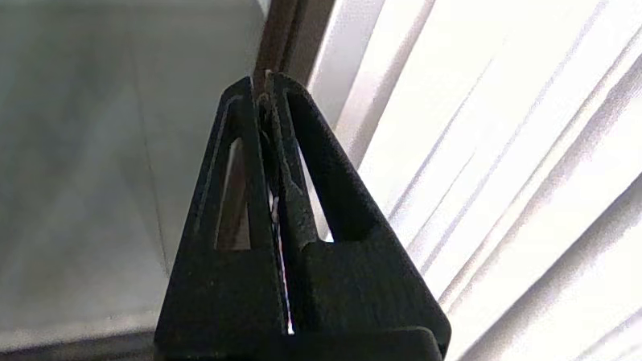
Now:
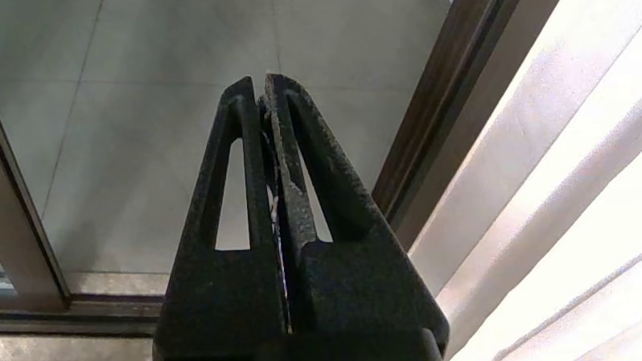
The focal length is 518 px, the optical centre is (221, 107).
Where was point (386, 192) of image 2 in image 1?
[224, 232]
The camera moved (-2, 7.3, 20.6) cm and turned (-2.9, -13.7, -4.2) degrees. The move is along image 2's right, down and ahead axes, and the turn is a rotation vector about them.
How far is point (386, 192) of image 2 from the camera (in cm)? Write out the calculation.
Same point in image 1: (224, 232)
Lens distortion: small
With the camera's turn undone = (224, 232) rotated by (2.9, 13.7, 4.2) degrees = (341, 212)
Parallax in x = 341 - 386 = -45 px
Pixels from centre = 341 - 221 = 120 px
Depth = (focal length * move right - pixels from centre * move ahead) / parallax = (518 * (-2) - 120 * 20.6) / (-45) = (-1036 - 2472) / (-45) = -3508 / (-45) = 78.0 cm
